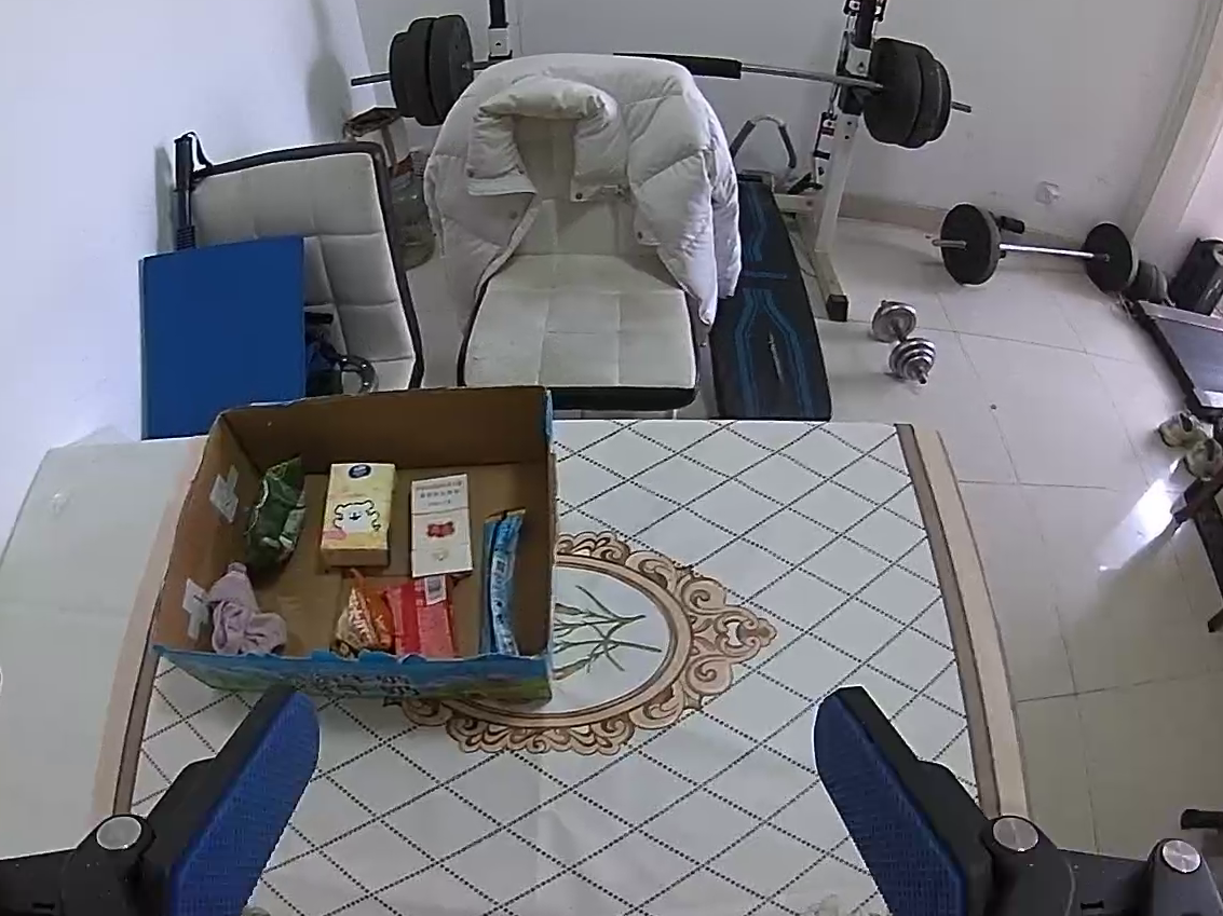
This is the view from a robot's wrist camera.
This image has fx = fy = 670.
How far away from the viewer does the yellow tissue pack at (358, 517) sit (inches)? 23.3 inches
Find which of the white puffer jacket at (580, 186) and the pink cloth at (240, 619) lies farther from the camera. The white puffer jacket
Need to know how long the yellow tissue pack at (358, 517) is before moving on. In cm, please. 10.1 centimeters
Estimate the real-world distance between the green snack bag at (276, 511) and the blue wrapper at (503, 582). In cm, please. 23.2 centimeters
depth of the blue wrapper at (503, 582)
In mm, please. 570 millimeters
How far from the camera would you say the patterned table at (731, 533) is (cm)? 62.4 centimeters
